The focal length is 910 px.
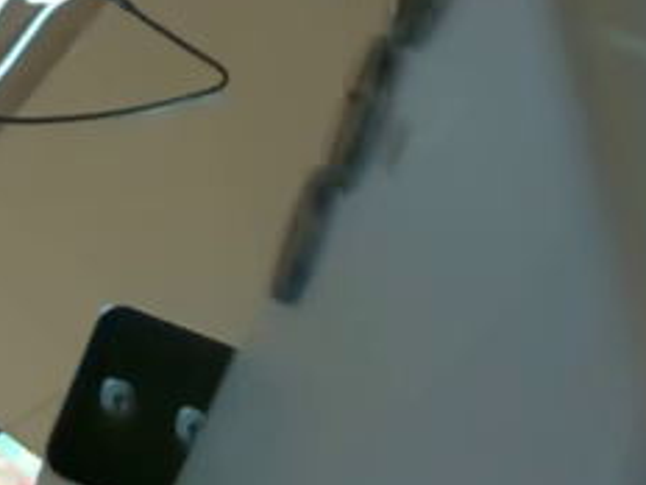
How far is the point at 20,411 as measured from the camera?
0.947m

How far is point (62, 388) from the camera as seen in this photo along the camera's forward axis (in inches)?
36.99

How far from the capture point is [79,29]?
863 mm

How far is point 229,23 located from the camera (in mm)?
871

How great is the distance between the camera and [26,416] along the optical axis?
947 millimetres

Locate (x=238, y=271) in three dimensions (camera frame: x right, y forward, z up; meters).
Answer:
(-0.088, 0.913, -0.029)

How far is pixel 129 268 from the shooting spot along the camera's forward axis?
917 millimetres

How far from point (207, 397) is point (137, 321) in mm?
24

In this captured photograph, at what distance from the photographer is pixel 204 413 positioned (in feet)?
0.676

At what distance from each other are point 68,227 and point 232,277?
0.585ft

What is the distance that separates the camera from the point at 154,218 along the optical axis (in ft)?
2.977

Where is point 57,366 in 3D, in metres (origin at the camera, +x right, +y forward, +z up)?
(-0.281, 0.936, -0.131)

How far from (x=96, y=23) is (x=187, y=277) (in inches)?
10.77

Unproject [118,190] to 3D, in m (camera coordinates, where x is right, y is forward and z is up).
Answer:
(-0.210, 0.904, 0.052)

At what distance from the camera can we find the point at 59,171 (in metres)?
0.905
